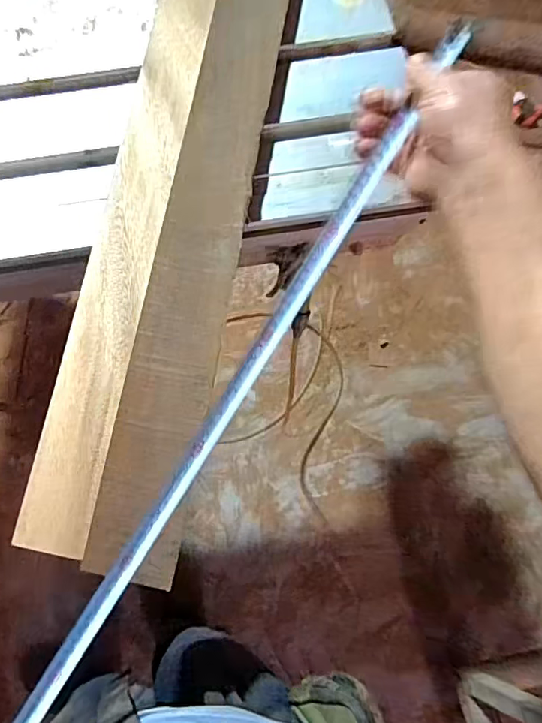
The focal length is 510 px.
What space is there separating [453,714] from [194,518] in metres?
0.745

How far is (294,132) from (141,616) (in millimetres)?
1130

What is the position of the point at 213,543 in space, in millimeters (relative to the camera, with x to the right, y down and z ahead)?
(-169, 485, 1323)

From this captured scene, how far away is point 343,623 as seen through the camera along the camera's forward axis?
134.5 centimetres

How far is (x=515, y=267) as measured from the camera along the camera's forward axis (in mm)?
354

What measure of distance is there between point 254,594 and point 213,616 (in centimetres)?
12.1

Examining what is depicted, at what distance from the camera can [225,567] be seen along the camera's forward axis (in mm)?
1318

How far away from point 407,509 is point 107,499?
118.4 cm

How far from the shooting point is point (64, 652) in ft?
1.167

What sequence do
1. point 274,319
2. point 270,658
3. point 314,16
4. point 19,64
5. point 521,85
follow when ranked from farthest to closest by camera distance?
point 521,85 → point 270,658 → point 314,16 → point 19,64 → point 274,319

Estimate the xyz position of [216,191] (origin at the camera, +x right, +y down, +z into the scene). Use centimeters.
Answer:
(-6.7, -17.7, 54.9)

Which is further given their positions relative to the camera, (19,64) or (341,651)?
(341,651)

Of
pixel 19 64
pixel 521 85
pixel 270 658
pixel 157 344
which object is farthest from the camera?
pixel 521 85

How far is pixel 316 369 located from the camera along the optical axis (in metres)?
1.543

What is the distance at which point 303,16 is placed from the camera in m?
0.673

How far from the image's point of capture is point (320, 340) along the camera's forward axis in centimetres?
157.2

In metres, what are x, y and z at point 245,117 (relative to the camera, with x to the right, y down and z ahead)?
(-0.039, -0.267, 0.586)

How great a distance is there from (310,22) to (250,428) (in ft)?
3.205

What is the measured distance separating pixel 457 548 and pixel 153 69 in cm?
130.2

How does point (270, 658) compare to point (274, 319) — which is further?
point (270, 658)

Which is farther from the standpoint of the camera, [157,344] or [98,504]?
[157,344]

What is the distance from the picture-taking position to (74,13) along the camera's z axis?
60.8 cm

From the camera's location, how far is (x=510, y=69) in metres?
2.049
